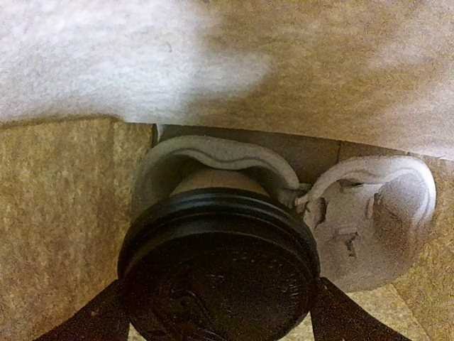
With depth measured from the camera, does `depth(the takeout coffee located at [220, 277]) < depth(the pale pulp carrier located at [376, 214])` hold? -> yes
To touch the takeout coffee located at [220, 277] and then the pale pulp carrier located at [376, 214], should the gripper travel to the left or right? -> right
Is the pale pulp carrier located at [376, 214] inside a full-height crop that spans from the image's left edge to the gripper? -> no
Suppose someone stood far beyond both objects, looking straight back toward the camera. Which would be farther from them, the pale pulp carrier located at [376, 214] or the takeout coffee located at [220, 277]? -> the takeout coffee
